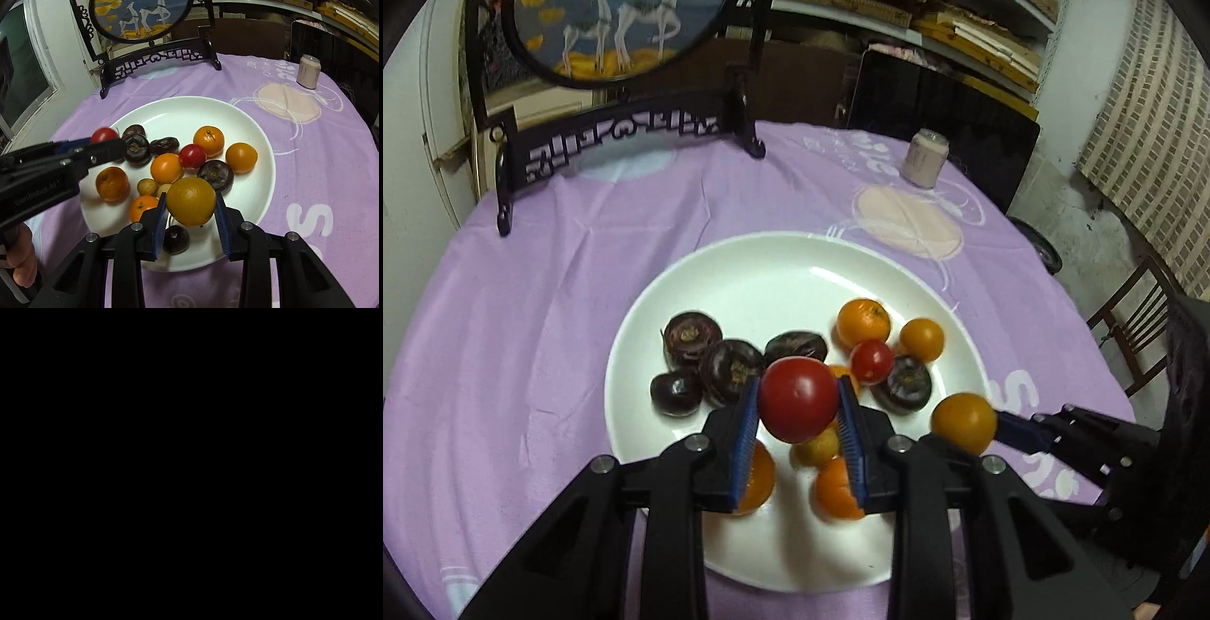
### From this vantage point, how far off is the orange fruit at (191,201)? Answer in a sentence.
From where the picture was taken, the orange fruit at (191,201) is about 9.6cm away.

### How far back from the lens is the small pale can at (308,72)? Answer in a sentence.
The small pale can at (308,72) sits 28.1cm from the camera.

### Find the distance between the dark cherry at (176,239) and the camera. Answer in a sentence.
The dark cherry at (176,239) is at a depth of 12.6cm.

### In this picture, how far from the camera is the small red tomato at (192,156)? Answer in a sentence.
Measured from the camera, the small red tomato at (192,156) is 16.8cm away.

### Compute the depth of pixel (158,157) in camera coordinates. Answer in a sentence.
Seen from the camera, pixel (158,157) lies at a depth of 18.1cm.

